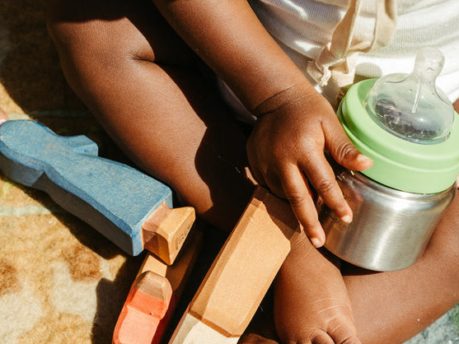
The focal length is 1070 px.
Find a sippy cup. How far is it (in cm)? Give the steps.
Pixel: (398, 166)
Edges: (373, 268), (424, 48)
Size in the image = √((424 − 373)² + (268 − 48)²) = 226 px
Physical size ≈ 11.8 cm
Depth = focal length × physical size ÷ size in the image = 1070 × 11.8 ÷ 226 = 55.9 cm
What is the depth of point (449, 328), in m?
0.662
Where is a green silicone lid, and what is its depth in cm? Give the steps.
Pixel: (400, 151)
Edges: (338, 113), (455, 178)
Size in the image = √((455 − 338)² + (178 − 113)²) = 134 px
Physical size ≈ 6.9 cm
Depth = focal length × physical size ÷ size in the image = 1070 × 6.9 ÷ 134 = 55.1 cm
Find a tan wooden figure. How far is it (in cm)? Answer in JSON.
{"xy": [219, 313], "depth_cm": 56.5}
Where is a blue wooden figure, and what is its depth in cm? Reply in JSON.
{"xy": [75, 178], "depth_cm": 61.0}
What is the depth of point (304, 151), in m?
0.550
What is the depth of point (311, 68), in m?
0.597
